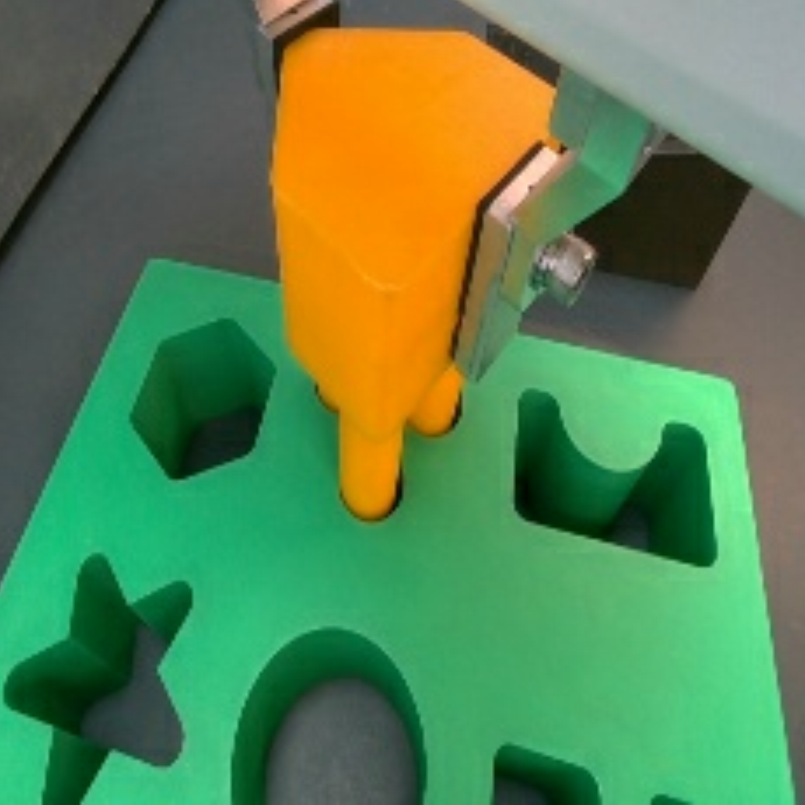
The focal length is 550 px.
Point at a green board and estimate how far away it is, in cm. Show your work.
Pixel: (565, 596)
Edges: (26, 533), (754, 533)
Span in pixels = 754 - 26 = 728 px
Real span ≈ 23.1 cm
Depth = focal length * real span / span in pixels = 550 * 23.1 / 728 = 17.5 cm
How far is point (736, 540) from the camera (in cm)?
16.6
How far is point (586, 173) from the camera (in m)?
0.09
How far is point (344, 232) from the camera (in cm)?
10.6
